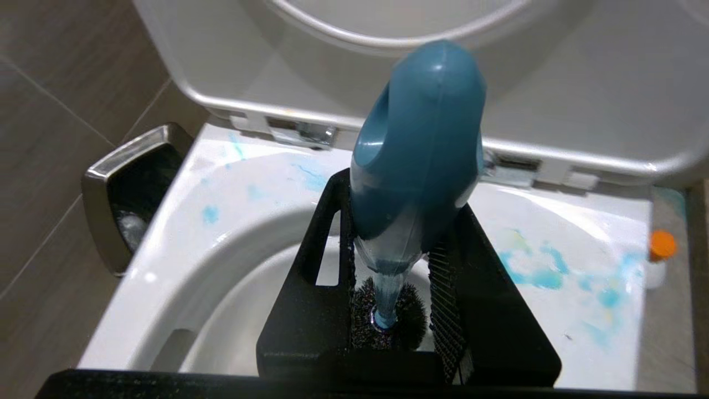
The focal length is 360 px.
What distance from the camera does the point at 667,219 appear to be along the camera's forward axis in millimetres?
705

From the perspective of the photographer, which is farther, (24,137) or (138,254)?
(24,137)

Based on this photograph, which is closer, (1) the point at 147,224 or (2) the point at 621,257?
(2) the point at 621,257

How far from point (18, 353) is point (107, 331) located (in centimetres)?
41.2

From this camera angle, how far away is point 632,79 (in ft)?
0.633

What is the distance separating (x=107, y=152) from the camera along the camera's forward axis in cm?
57.6

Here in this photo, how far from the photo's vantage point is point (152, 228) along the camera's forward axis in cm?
31.9

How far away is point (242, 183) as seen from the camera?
32.8 cm

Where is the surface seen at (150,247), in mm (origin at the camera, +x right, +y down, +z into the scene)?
(-182, 41, 310)

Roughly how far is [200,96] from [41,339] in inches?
20.58

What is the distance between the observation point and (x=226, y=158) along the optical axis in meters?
0.344

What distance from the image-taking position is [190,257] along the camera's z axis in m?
0.301

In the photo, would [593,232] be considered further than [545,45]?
Yes

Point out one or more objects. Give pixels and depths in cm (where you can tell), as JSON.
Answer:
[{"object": "toilet brush", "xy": [420, 155]}, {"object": "cleaner", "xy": [659, 250], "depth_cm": 38.7}]

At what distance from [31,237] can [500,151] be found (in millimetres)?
629

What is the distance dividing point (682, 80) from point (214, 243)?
1.095ft

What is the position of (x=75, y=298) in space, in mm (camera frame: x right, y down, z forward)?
(-472, 163, 583)

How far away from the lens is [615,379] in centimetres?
22.1
